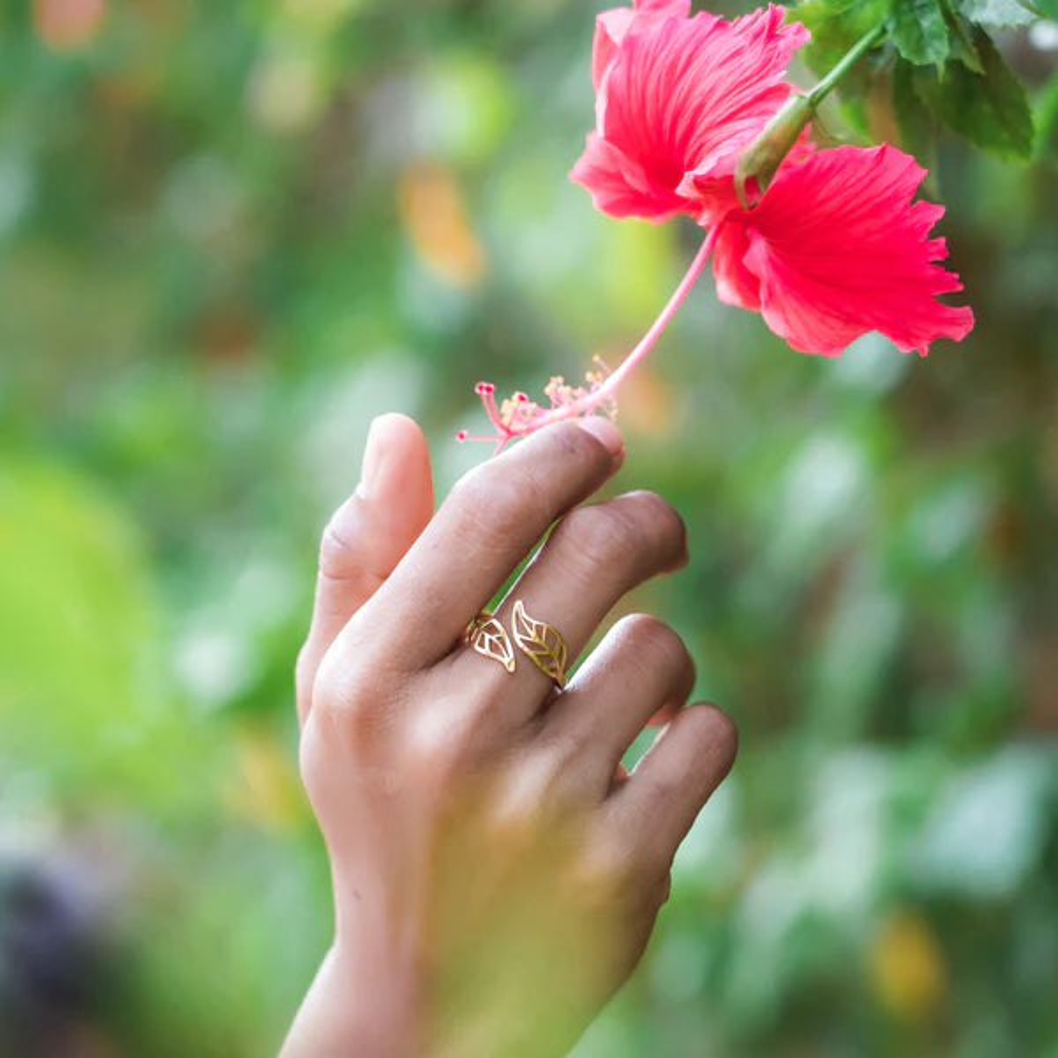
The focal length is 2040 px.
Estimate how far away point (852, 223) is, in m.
0.381
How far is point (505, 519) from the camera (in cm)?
40.0
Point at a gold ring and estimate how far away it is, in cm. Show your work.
Position in the image: (540, 644)
Edges: (515, 602), (565, 685)
Apparent size = sqrt((565 - 515)**2 + (685 - 602)**2) = 97 px
Real size ~ 1.9 cm
Distance = focal length * real size / apparent size = 2040 * 1.9 / 97 = 40.0 cm
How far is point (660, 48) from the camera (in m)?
0.388
